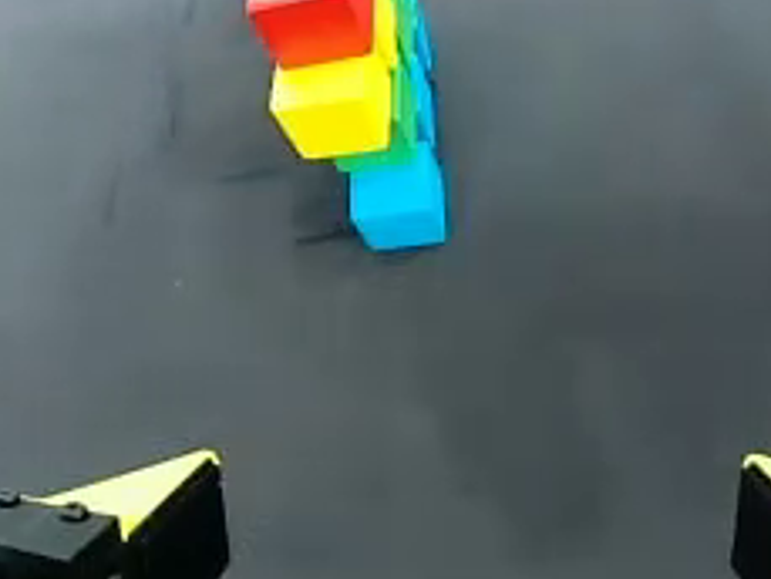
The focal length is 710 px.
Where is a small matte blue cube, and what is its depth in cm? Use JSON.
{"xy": [395, 200], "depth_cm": 25.6}
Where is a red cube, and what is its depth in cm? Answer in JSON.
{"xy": [314, 8], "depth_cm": 19.2}
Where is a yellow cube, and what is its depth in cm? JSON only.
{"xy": [328, 106], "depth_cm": 20.8}
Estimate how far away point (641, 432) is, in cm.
23.5
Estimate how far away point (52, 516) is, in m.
0.07
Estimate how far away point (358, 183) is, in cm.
26.0
